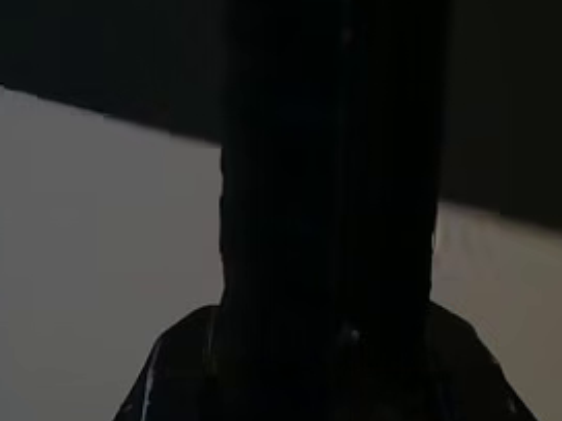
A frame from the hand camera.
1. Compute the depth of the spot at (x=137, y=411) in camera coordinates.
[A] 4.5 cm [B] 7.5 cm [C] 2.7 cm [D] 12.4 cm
[B]
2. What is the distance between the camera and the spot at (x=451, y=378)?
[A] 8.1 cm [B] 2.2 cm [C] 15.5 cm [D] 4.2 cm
[A]
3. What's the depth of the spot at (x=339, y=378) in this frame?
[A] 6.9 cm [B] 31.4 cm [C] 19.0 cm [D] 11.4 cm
[A]
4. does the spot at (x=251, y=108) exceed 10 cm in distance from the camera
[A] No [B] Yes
[A]
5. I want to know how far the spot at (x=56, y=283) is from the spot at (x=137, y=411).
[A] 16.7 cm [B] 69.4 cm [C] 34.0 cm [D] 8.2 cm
[C]
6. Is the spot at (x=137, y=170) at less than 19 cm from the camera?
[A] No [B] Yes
[A]
